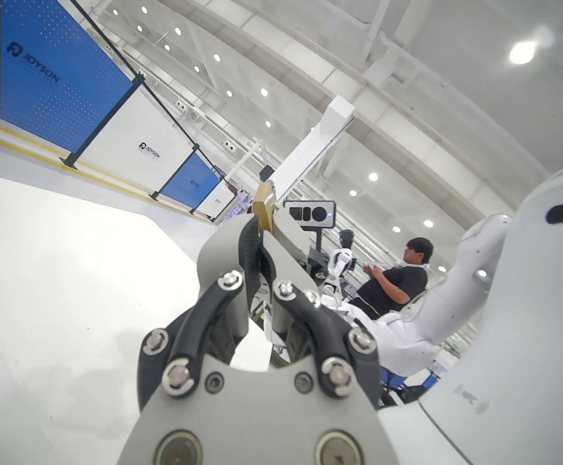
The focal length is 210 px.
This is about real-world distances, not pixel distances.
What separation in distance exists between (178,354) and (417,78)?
743.4cm

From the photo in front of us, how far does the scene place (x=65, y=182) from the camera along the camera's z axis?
162.6cm

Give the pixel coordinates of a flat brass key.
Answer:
(264,205)

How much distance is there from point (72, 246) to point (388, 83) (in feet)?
24.403

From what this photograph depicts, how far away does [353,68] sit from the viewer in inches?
218.36

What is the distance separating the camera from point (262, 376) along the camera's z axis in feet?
0.209

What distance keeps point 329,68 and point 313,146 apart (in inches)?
82.98

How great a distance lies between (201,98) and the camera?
6.936 metres

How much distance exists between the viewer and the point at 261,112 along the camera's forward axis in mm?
7116

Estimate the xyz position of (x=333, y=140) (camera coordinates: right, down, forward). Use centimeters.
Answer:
(197.5, -277.6, 609.4)

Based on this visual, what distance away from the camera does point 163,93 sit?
6.674 m

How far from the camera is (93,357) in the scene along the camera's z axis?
22.7 cm

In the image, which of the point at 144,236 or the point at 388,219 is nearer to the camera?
the point at 144,236

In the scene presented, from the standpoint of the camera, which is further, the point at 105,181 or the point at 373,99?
the point at 373,99

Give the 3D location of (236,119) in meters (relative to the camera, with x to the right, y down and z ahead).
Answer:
(-1.019, -3.997, 7.202)

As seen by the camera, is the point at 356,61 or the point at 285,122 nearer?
the point at 356,61

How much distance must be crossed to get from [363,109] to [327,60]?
172.0cm

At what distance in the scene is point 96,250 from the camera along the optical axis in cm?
37.8
